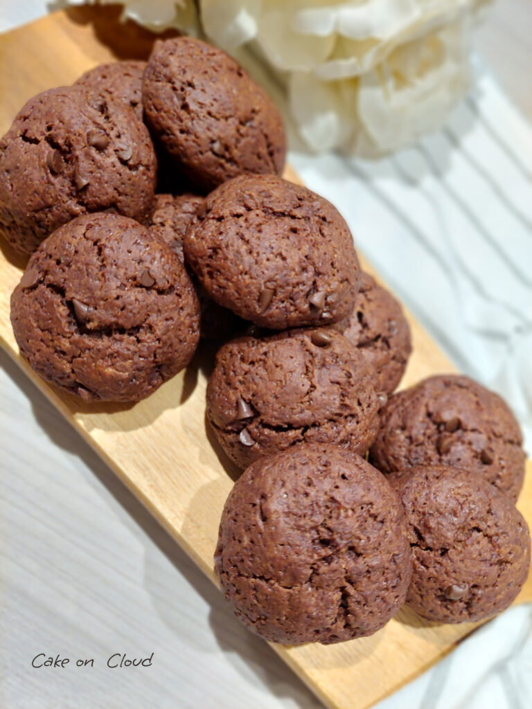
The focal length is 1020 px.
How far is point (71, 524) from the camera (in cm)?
33.3
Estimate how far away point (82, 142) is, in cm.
29.8
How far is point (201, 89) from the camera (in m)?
0.314
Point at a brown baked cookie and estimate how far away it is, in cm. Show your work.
Position in the image: (313, 547)
Endpoints: (293, 449), (332, 642)
Size in the image = sqrt((332 - 293)**2 + (642 - 449)**2) = 197 px
True size ~ 5.4 cm
Depth = focal length * true size / size in the image = 1020 * 5.4 / 197 = 28.0 cm
